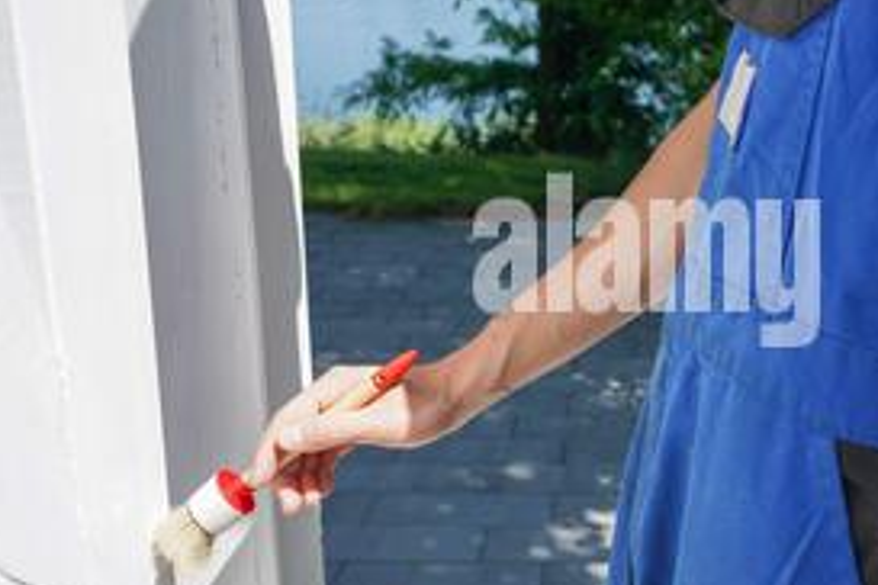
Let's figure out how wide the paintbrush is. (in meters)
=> 0.03
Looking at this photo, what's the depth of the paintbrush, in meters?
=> 1.30
